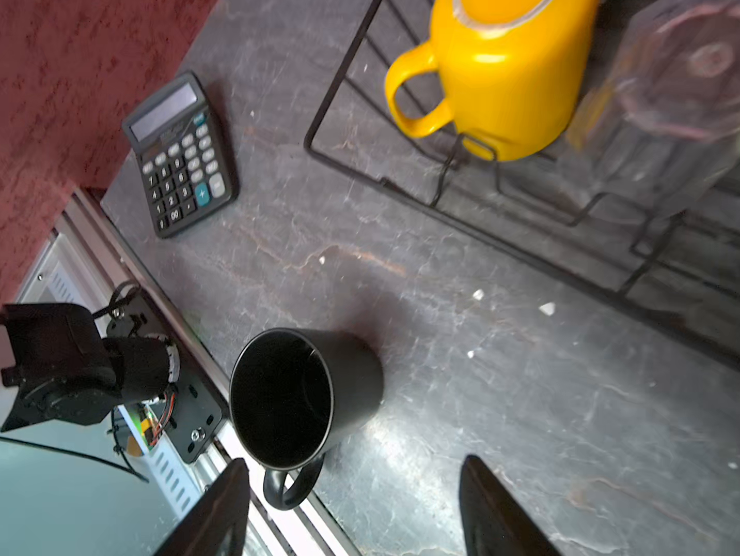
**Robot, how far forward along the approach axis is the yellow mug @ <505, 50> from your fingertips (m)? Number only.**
0.135

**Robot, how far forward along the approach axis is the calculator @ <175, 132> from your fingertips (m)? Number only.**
0.366

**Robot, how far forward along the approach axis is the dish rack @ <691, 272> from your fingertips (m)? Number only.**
0.141

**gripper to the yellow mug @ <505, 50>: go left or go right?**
right

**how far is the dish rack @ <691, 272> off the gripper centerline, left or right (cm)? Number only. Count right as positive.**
21.9

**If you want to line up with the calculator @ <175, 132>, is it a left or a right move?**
left

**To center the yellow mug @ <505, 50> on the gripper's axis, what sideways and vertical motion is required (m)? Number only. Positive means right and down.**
0.074, -0.106

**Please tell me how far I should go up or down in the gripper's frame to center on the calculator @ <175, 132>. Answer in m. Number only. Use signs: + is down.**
-0.053

